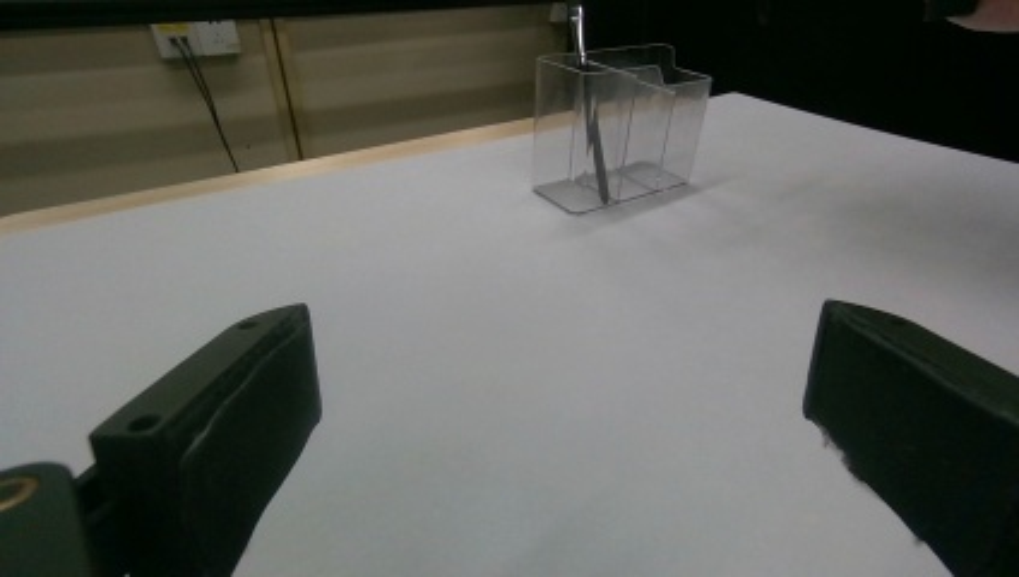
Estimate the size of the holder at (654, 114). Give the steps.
True span ≈ 13.1 cm
Edges: (534, 129), (700, 129)
Apparent span = 700 − 534 = 166 px
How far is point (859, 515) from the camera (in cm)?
19.1
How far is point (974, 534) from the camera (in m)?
0.062
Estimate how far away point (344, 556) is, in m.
0.174
